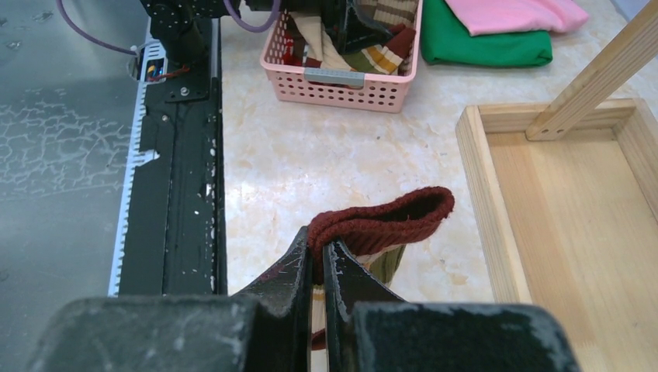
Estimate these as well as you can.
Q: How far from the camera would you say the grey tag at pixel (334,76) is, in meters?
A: Approx. 0.435 m
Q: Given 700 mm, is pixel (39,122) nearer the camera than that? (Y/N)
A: Y
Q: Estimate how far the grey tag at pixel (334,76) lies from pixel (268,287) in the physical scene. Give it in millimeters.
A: Approx. 393 mm
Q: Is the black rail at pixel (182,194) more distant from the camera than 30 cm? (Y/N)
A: Y
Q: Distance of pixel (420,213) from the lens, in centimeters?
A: Approx. 12.5 cm
